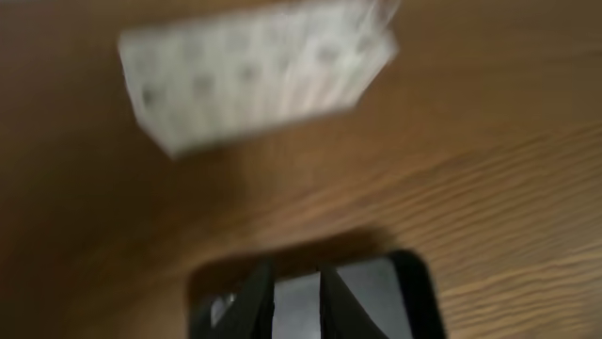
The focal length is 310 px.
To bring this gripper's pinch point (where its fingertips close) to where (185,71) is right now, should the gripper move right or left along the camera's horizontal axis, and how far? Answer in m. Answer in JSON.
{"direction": "left", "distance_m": 0.070}

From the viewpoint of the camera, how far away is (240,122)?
26.3cm

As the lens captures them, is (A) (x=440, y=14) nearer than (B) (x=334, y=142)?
No

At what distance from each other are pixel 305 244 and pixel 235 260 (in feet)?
0.199

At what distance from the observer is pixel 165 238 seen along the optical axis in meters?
0.251

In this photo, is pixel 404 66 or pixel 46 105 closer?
pixel 46 105

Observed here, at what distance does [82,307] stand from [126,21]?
0.831 feet

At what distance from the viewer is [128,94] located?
0.273 m

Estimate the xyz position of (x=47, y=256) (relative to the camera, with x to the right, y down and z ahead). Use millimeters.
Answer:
(-194, 67, 235)

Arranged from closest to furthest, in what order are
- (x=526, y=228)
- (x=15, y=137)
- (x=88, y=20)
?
(x=15, y=137) → (x=88, y=20) → (x=526, y=228)

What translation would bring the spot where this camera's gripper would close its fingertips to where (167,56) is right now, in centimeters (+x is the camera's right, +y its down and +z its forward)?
(-8.1, -10.8, 9.5)

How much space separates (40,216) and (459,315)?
36.6 cm

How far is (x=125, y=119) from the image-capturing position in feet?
0.878

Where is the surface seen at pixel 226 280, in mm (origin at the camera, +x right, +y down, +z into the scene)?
(-57, 90, 250)

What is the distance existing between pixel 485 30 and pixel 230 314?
0.418 m

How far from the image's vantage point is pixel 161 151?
0.874 feet

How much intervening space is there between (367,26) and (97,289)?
0.287 metres

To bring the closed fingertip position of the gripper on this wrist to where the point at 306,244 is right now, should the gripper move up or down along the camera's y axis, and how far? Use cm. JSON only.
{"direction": "down", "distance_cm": 2.9}

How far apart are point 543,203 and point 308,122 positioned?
0.259m

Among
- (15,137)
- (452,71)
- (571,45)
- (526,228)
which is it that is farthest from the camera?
(571,45)

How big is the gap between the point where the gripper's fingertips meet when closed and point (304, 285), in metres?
0.172

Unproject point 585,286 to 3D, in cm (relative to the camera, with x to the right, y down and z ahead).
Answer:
(28.7, 11.5, 30.0)

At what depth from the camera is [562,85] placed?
352 mm

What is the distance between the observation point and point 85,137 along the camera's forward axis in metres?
0.259

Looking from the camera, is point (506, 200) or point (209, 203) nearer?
point (209, 203)

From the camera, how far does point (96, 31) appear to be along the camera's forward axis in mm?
281

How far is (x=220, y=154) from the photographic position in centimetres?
27.4
